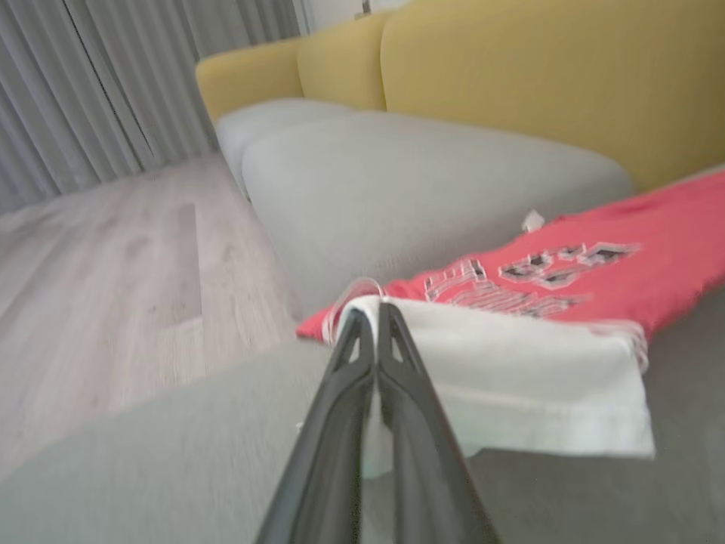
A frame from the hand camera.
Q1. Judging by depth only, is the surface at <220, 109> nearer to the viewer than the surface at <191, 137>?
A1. Yes

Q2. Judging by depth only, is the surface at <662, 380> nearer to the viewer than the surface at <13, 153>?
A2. Yes

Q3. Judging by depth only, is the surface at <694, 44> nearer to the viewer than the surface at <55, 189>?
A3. Yes

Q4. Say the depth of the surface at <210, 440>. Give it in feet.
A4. 0.8ft

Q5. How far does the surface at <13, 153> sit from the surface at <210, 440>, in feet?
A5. 12.0ft

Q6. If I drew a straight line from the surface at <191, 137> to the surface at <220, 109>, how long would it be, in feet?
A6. 3.0ft

